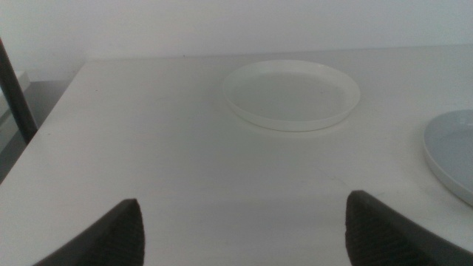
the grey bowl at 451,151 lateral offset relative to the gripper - 9.1 inches to the right
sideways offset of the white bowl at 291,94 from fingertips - 3.0 inches to the right
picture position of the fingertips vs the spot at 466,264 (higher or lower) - higher
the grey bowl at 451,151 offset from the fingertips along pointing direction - 9.0 inches
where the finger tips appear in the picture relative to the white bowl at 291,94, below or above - below
